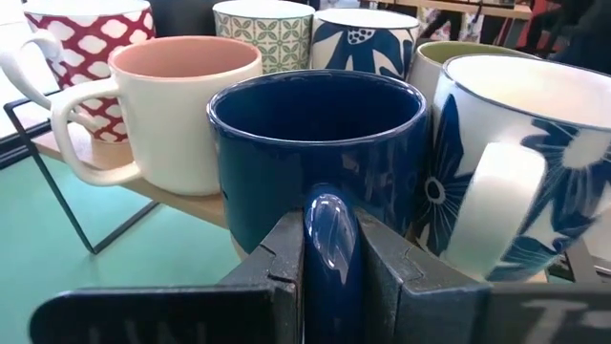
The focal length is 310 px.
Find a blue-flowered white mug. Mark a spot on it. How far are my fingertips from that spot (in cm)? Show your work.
Where the fingertips would meet: pixel (334, 226), depth ≈ 10.9 cm
Blue-flowered white mug: pixel (361, 36), depth ≈ 21.5 cm
Forward = object depth - fingertip depth = 21.5 - 10.9 = 10.6 cm
Right of the fingertips ≈ 2.9 cm
Down from the fingertips ≈ -11.4 cm
Total distance = √(forward² + right² + down²) = √(10.6² + 2.9² + (-11.4)²) = 15.8 cm
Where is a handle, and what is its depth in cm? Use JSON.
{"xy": [98, 89], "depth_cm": 17.3}
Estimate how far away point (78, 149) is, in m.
0.266
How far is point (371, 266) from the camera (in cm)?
7.6
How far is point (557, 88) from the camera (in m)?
0.143
